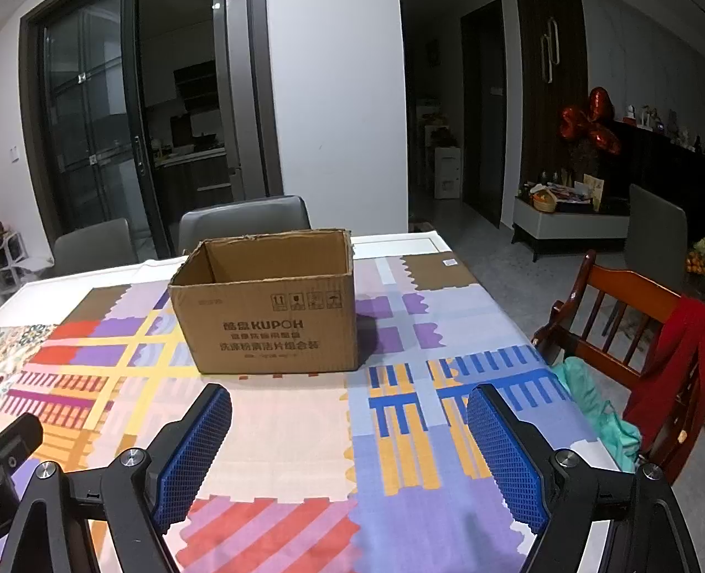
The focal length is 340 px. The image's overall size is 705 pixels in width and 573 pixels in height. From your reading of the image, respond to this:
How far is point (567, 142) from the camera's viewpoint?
2162 millimetres

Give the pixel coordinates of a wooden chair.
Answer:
(638, 347)

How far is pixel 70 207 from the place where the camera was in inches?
60.39

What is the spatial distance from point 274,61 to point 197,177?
2420 millimetres

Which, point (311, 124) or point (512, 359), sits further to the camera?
point (311, 124)

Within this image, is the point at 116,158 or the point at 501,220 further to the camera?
the point at 501,220

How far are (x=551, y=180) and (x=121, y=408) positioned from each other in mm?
2881

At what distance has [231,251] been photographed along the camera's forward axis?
0.514 meters

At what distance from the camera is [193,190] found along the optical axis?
332.0cm

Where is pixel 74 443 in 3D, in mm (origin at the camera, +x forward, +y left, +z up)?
(323, 392, -221)

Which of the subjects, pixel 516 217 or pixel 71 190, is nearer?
pixel 71 190

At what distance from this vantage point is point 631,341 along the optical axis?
1.428 meters

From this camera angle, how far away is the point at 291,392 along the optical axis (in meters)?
0.429

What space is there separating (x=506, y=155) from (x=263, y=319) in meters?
2.795

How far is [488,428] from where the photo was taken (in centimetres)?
9.3

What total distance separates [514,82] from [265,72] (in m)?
1.951

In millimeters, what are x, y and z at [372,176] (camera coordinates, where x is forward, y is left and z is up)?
(1561, -96, 519)

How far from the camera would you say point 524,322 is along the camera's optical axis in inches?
66.32
